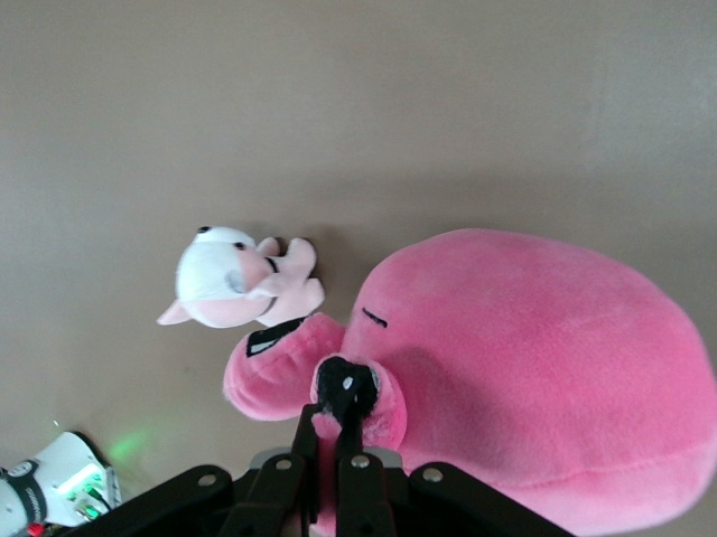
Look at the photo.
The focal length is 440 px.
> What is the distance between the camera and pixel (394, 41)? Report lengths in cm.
~45.7 centimeters
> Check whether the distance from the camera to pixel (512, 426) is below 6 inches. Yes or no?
no
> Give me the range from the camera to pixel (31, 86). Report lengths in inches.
~29.4 inches
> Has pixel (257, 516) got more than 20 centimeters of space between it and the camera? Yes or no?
no
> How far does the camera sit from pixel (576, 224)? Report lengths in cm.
~42.5 centimeters
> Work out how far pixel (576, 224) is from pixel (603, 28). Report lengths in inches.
~6.8 inches
